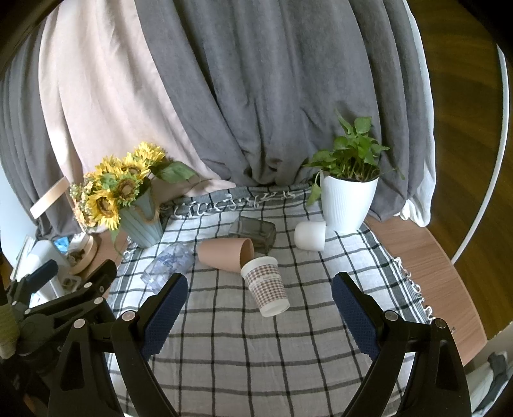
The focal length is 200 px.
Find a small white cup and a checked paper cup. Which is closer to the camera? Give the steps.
Small white cup: pixel (309, 236), depth ≈ 41.3 cm
Checked paper cup: pixel (267, 288), depth ≈ 31.2 cm
Comparison: 31.2 < 41.3
Answer: checked paper cup
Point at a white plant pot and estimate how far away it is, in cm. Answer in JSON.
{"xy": [348, 202], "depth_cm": 39.1}
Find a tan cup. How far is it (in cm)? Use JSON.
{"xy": [226, 254], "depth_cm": 37.8}
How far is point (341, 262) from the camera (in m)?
0.39
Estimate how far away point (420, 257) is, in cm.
35.7
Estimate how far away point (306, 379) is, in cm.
22.5
